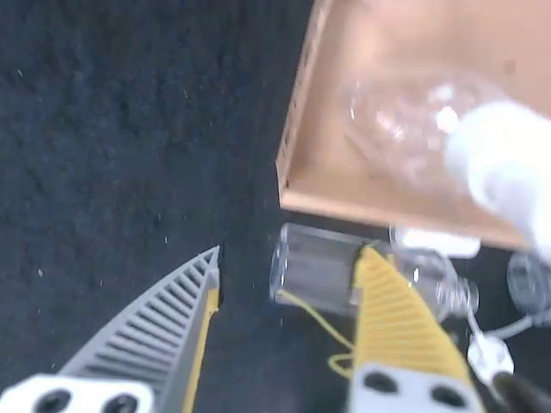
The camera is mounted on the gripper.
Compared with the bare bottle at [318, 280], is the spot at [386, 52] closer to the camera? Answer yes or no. Yes
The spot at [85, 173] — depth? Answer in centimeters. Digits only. 20.4
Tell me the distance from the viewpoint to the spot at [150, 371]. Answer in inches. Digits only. 3.2
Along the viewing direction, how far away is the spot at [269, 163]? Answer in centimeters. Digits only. 20.4
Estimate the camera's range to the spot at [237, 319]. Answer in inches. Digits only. 9.4
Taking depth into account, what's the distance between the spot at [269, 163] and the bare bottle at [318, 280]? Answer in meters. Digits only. 0.077
